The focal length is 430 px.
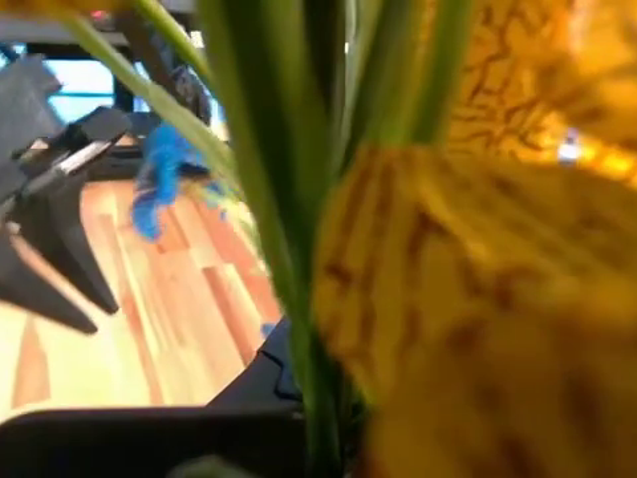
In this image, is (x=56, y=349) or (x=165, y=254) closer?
(x=56, y=349)

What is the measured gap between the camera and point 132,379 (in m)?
0.412

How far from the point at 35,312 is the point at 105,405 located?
0.210 m

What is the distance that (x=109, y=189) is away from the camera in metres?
0.637

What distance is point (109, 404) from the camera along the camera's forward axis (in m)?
0.387

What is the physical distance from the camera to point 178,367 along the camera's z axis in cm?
43.7

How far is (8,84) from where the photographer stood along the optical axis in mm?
168

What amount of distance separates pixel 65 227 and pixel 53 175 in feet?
0.095

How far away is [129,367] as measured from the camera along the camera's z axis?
16.59 inches

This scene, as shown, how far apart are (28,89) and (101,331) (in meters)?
0.335

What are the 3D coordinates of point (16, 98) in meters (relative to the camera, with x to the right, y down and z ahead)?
(-0.128, -0.059, 0.171)

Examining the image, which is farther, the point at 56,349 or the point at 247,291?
the point at 247,291

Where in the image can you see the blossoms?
(494, 306)

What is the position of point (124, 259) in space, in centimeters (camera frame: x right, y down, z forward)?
(-25.0, 2.6, 53.3)

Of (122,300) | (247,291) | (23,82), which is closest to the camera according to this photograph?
(23,82)

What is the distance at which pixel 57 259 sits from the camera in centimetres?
23.4

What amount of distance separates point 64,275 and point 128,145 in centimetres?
52.6

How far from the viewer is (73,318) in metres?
0.223
